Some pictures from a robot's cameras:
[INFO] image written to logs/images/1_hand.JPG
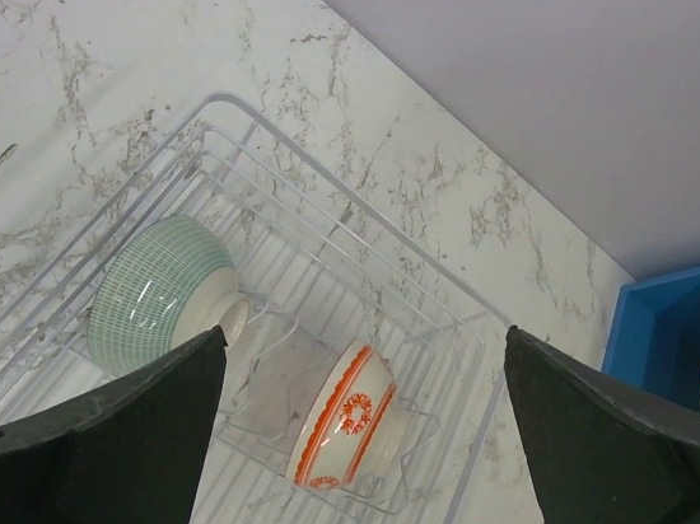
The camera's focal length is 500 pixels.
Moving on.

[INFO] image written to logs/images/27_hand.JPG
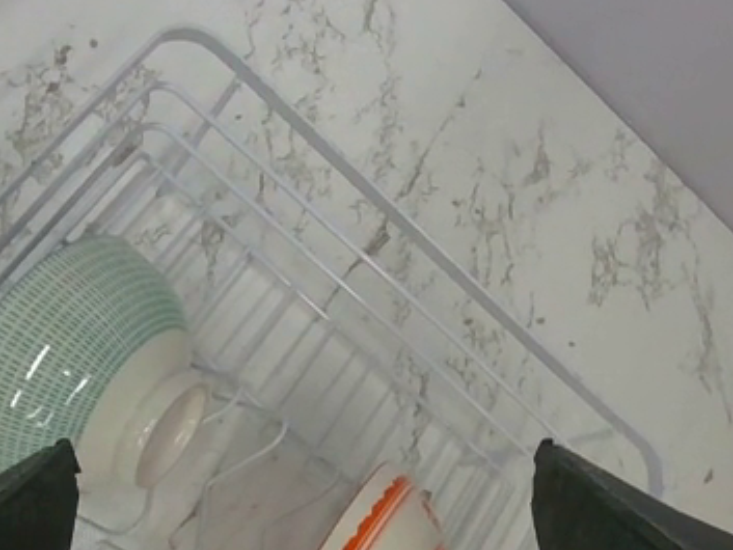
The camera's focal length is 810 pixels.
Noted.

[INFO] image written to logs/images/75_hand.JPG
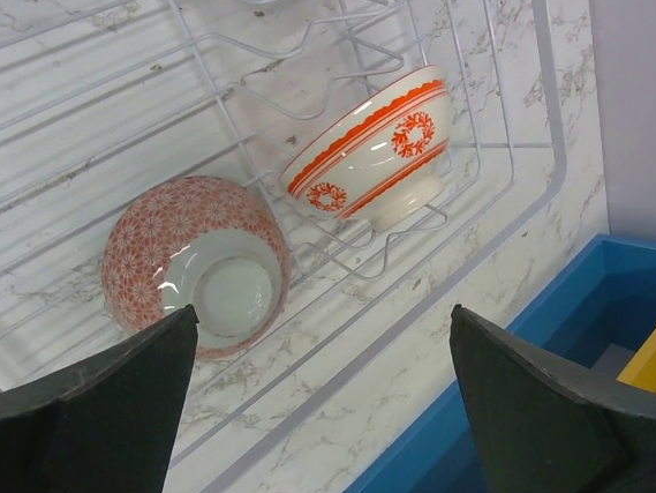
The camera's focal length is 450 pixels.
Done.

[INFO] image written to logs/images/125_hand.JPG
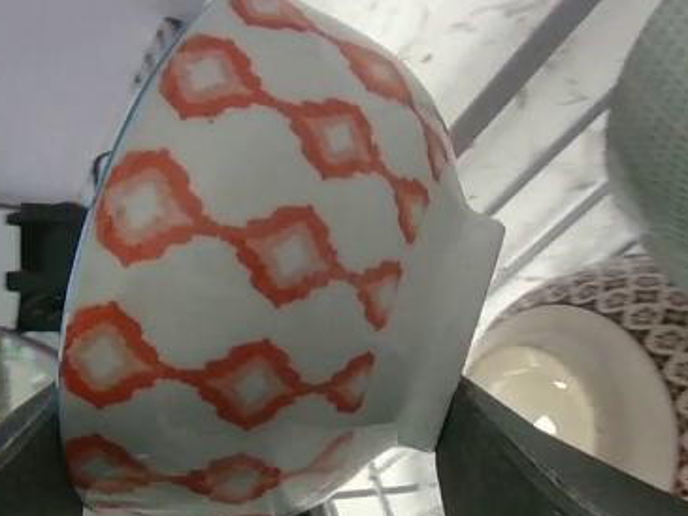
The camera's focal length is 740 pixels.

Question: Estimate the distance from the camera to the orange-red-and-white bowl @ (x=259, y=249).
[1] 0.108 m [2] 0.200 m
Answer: [1] 0.108 m

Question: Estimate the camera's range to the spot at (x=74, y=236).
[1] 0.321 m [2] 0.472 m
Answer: [2] 0.472 m

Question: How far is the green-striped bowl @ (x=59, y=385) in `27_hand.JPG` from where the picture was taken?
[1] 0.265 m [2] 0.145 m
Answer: [1] 0.265 m

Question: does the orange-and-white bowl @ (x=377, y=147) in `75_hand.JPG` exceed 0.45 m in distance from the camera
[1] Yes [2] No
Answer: [2] No

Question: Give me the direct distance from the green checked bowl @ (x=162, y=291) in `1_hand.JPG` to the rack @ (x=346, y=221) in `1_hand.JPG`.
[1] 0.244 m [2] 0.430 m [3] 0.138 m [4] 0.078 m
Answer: [1] 0.244 m

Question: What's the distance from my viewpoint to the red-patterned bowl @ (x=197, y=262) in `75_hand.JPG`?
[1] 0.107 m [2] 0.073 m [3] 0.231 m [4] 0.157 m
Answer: [3] 0.231 m

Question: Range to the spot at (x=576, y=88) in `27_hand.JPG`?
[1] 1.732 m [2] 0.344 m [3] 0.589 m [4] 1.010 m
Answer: [3] 0.589 m

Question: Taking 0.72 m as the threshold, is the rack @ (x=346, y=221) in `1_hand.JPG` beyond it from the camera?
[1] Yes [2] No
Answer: [2] No

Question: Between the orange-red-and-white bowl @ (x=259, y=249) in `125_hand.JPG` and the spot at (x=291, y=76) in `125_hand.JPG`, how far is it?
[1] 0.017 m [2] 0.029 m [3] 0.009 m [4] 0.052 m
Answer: [2] 0.029 m

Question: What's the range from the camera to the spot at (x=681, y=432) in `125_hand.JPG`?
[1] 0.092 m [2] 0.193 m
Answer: [2] 0.193 m

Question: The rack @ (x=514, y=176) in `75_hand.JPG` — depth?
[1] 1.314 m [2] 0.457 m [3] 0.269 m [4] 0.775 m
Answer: [2] 0.457 m

